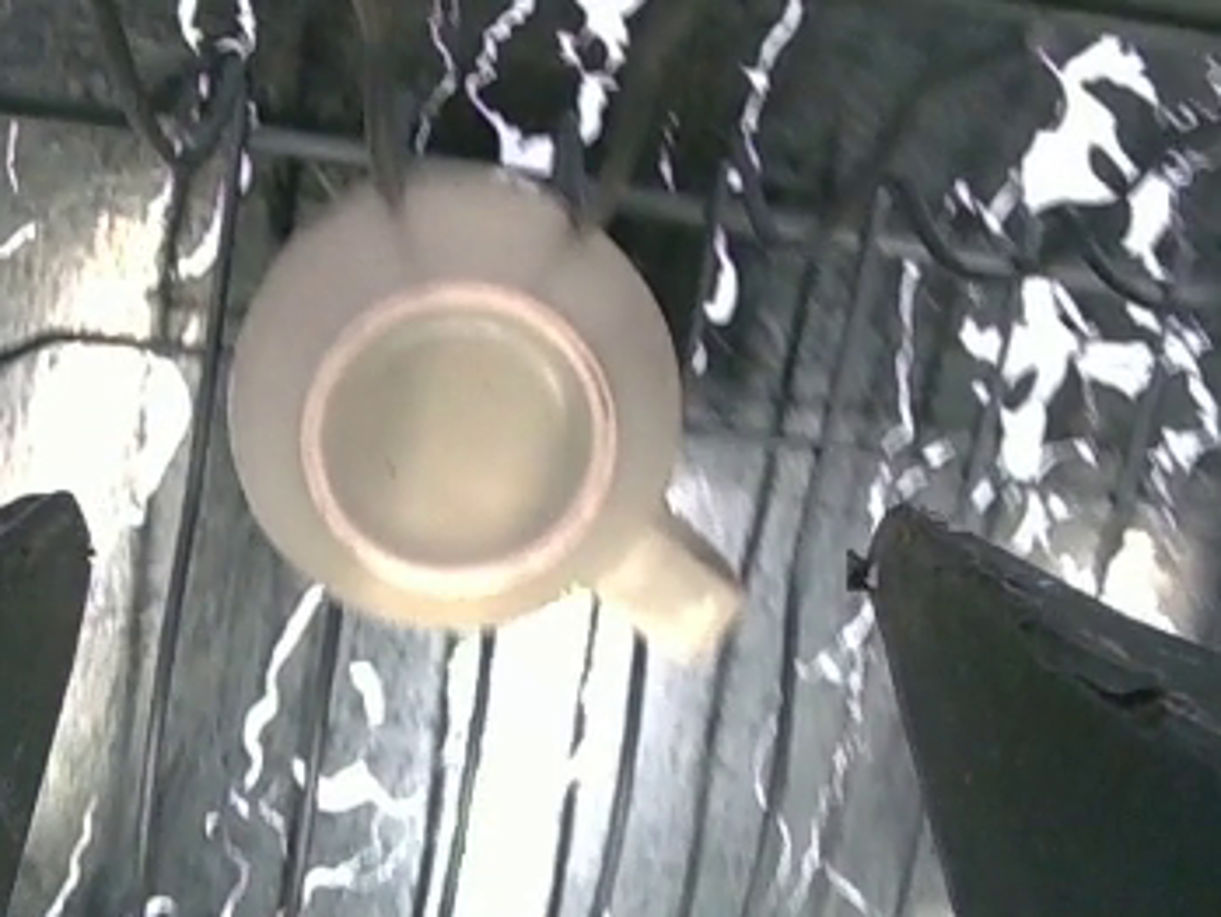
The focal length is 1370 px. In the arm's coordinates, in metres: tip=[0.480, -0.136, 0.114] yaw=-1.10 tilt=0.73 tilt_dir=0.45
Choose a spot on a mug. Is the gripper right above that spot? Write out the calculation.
Mug: at (456, 386)
Going straight down, the gripper lands at: (481, 488)
Gap right in the picture ≈ -0.003 m
Gap up in the picture ≈ 0.014 m
Picture right, in the arm's axes = (cos(yaw), sin(yaw)) = (cos(-1.10), sin(-1.10)) = (0.454, -0.891)
Picture up, in the arm's axes = (-sin(yaw), cos(yaw)) = (0.891, 0.454)
Move = gap right × picture right + gap up × picture up = -0.003 × (0.454, -0.891) + 0.014 × (0.891, 0.454) = (0.011, 0.009) m
Target = tip + move = (0.480, -0.136) + (0.011, 0.009) = (0.491, -0.127) m
Length of the move = √(0.011² + 0.009²) = 0.014 m
Lined up (within 0.02 m)? 0.014 < 0.02, so yes
